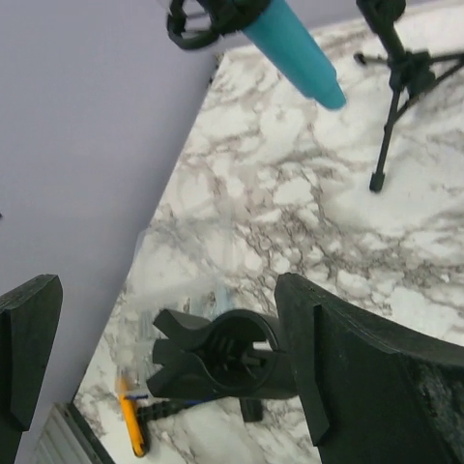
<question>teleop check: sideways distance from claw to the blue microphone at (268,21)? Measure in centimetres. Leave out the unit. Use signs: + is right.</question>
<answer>6.4</answer>
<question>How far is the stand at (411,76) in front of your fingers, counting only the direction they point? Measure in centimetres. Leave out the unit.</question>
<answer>26.6</answer>
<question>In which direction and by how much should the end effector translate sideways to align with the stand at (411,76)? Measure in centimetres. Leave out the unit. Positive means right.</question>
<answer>22.8</answer>
